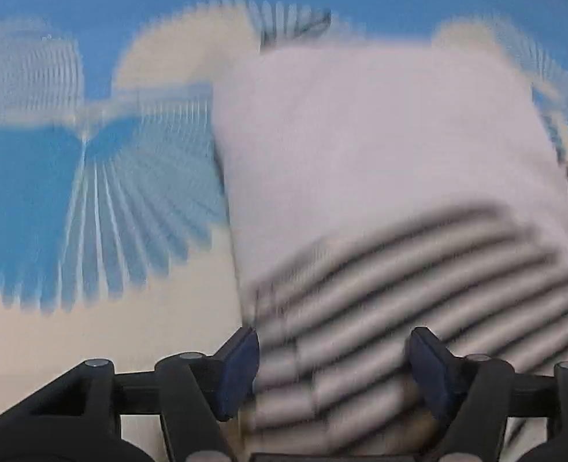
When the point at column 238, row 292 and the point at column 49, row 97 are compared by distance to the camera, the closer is the point at column 238, row 292.
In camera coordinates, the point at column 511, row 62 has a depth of 41 cm.
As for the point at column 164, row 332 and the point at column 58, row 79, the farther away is the point at column 58, row 79.
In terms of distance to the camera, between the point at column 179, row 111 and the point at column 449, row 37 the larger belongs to the point at column 449, row 37.
